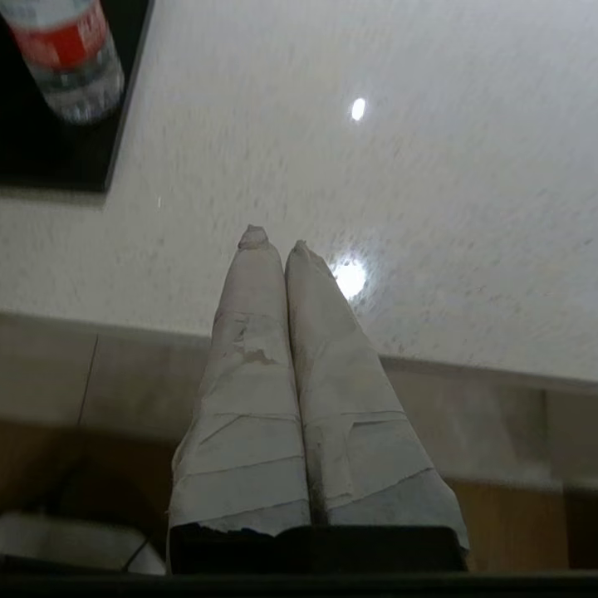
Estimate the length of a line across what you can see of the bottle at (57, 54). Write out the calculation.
Real size ≈ 6.2 cm
Edges: (27, 70), (109, 29)
Apparent size = √((109 − 27)² + (70 − 29)²) = 92 px
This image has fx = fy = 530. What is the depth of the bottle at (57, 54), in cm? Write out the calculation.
Distance = focal length × real size / apparent size = 530 × 6.2 / 92 = 35.7 cm
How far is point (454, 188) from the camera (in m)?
0.380
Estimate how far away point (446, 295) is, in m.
0.354
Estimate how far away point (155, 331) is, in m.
0.358
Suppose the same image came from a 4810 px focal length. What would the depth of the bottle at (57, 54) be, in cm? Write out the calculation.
Distance = focal length × real size / apparent size = 4810 × 6.2 / 92 = 324.2 cm
